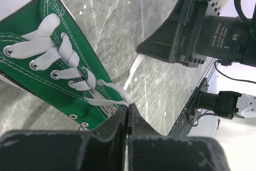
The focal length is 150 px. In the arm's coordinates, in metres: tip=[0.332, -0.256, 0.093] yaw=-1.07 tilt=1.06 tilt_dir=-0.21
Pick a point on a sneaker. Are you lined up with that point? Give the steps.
Sneaker: pixel (45, 83)
Where the gripper would land if lowered straight down: (105, 97)
Gap right in the picture ≈ -0.056 m
Gap up in the picture ≈ 0.021 m
Picture right, in the arm's axes = (cos(yaw), sin(yaw)) = (cos(-1.07), sin(-1.07)) = (0.480, -0.877)
Picture up, in the arm's axes = (-sin(yaw), cos(yaw)) = (0.877, 0.480)
Move = gap right · picture right + gap up · picture up = -0.056 · (0.480, -0.877) + 0.021 · (0.877, 0.480) = (-0.008, 0.059) m
Target = tip + move = (0.332, -0.256) + (-0.008, 0.059) = (0.324, -0.197) m
Length of the move = √((-0.008)² + 0.059²) = 0.060 m
Lined up (within 0.02 m)? 0.060 ≥ 0.02, so no
